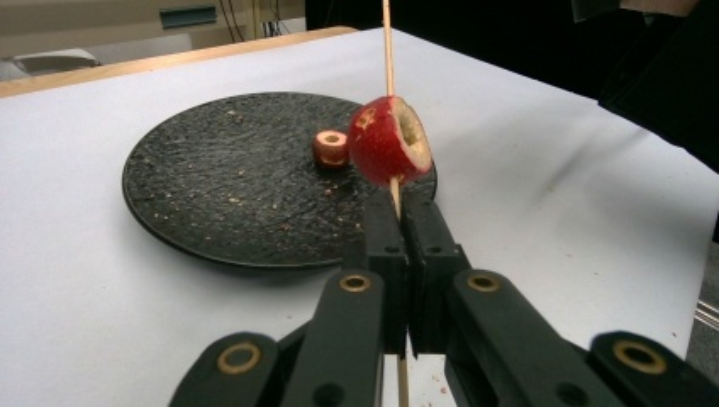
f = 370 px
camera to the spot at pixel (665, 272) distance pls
around 239 millimeters
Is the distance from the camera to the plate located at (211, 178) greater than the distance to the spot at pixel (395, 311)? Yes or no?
yes
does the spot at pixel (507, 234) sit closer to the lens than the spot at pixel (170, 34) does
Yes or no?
yes
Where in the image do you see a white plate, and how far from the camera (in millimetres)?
This image doesn't seem to have a white plate in it.
